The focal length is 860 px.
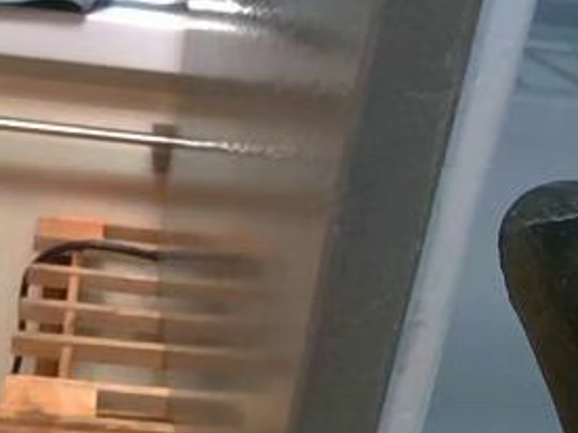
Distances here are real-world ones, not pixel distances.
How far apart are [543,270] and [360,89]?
3.38 inches

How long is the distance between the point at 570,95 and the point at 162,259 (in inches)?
12.27

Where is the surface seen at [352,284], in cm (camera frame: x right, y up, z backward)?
(1.4, -1.5, -19.8)

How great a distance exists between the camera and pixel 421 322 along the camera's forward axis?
20.4 centimetres

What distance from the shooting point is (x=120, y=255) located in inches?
23.80

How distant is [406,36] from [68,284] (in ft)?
1.463

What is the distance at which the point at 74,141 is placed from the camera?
605 millimetres

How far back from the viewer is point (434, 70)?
6.95 inches

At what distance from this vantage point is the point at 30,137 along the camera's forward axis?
59.8cm

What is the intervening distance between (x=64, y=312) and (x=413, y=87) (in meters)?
0.399

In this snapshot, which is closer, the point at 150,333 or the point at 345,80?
the point at 345,80

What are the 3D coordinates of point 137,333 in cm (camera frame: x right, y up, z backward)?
(-9.4, -7.2, -53.1)

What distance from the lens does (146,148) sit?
61.5 centimetres

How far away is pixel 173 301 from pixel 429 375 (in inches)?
11.34

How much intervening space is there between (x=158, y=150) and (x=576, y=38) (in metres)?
0.311

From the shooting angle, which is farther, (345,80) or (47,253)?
(47,253)

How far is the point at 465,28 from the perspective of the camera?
0.173 m

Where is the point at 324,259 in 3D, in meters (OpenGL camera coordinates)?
(0.007, -0.009, -0.195)

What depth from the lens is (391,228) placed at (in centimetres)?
19.1

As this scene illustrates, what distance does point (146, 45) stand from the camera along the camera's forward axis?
573mm
